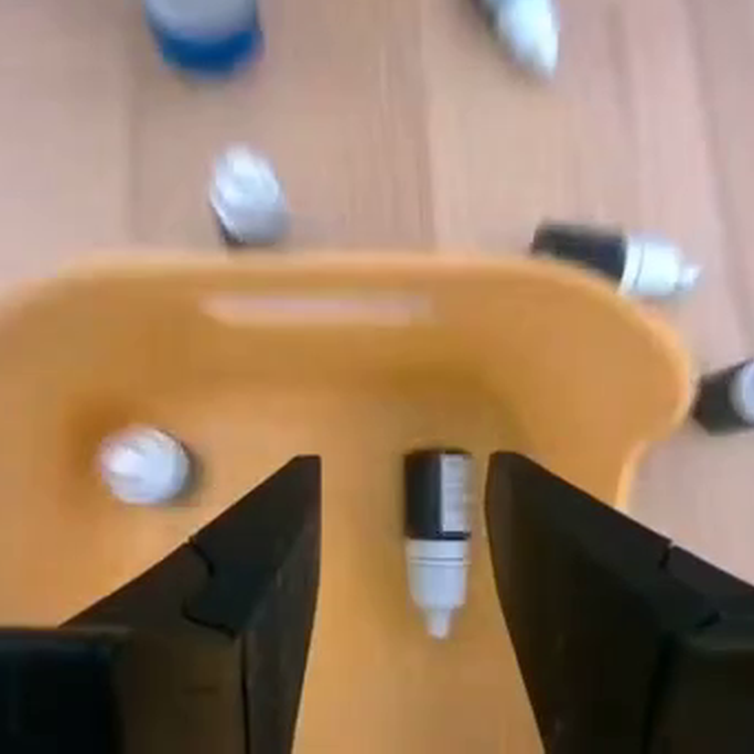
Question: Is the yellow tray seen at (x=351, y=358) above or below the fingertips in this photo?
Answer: above

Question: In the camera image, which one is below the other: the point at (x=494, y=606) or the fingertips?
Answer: the point at (x=494, y=606)

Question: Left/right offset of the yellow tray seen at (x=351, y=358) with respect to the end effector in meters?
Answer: left by 0.009

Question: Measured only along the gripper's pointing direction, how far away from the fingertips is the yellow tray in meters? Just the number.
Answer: 0.090

